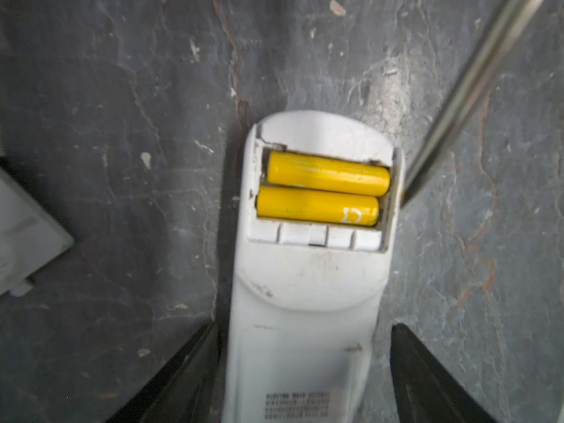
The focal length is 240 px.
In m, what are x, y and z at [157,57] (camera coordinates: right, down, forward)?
(-0.044, -0.051, 0.087)

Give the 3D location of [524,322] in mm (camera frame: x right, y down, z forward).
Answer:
(122, 52, 109)

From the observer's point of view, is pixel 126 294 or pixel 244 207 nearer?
pixel 244 207

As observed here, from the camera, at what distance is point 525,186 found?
100 millimetres

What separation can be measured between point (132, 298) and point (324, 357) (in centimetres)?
7.6

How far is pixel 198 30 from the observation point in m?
0.086

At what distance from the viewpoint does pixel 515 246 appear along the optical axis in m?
0.103

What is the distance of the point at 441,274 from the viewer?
103 millimetres

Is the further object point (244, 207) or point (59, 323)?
point (59, 323)

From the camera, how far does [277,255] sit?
0.077 m

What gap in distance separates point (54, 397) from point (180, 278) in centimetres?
6.4

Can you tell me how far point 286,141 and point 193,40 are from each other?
50mm

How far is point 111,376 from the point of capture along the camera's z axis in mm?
102

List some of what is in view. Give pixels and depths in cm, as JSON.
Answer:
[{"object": "table", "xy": [107, 109], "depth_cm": 8.8}]

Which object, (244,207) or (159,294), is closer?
(244,207)

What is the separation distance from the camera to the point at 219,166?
0.093 m

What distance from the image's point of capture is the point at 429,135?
0.094 meters

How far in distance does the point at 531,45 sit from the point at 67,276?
20.7cm
